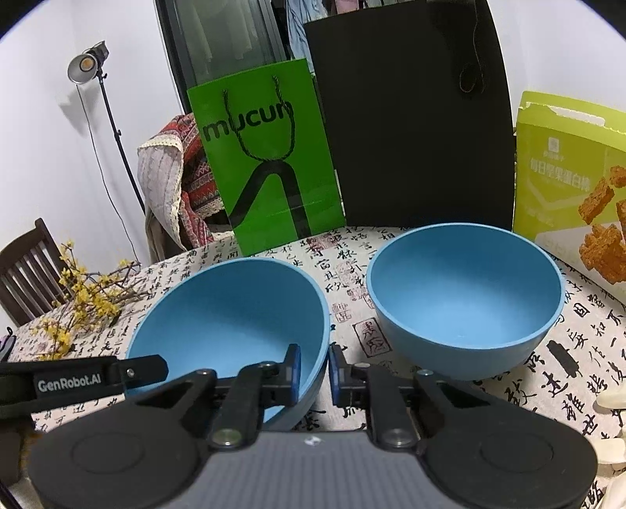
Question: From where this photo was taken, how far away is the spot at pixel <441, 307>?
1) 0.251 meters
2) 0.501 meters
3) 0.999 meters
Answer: 1

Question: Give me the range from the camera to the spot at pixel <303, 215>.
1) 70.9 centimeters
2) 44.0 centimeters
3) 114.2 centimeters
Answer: 2

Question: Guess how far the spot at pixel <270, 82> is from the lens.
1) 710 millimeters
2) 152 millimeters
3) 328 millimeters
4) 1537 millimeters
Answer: 3

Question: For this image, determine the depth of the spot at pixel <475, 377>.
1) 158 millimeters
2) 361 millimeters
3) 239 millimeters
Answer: 1

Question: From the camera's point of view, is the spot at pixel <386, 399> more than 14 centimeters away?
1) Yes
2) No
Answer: 2

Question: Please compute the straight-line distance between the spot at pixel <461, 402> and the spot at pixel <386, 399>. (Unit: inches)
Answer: 0.9 inches

